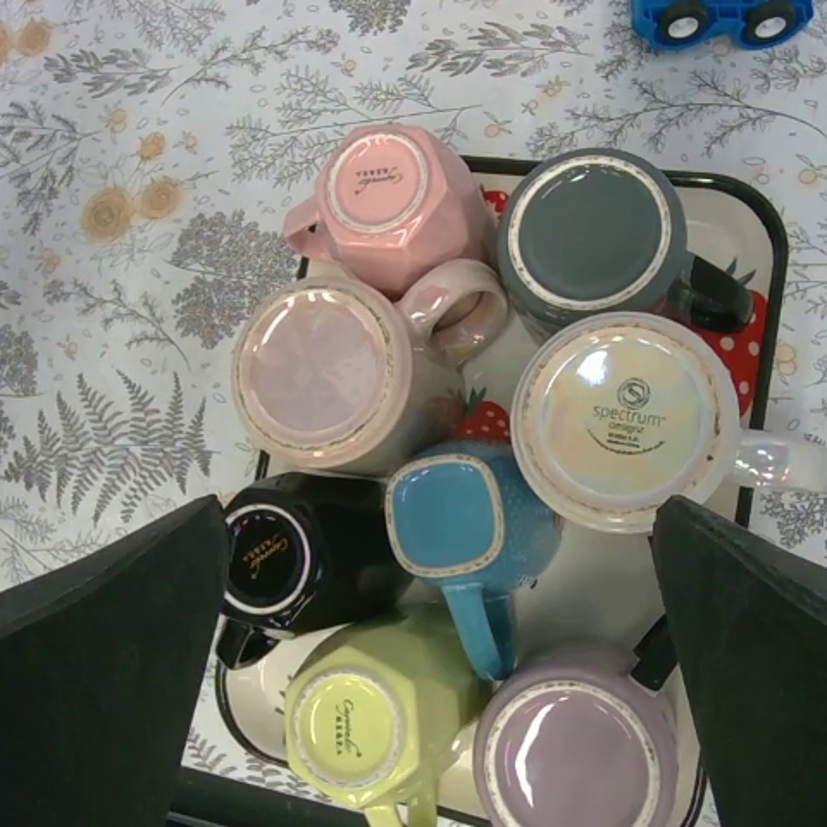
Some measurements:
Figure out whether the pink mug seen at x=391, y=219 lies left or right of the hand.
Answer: left
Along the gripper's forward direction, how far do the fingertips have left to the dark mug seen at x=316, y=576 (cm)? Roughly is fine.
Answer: approximately 7 centimetres
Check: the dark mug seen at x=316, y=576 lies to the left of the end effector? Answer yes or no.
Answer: yes
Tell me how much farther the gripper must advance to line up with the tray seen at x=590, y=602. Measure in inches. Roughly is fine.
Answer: approximately 4 inches
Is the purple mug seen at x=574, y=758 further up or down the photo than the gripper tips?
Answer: down
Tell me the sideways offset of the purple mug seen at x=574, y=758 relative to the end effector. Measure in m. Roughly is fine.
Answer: 0.05 metres to the right
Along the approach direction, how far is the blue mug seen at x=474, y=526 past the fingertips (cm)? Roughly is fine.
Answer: approximately 8 centimetres
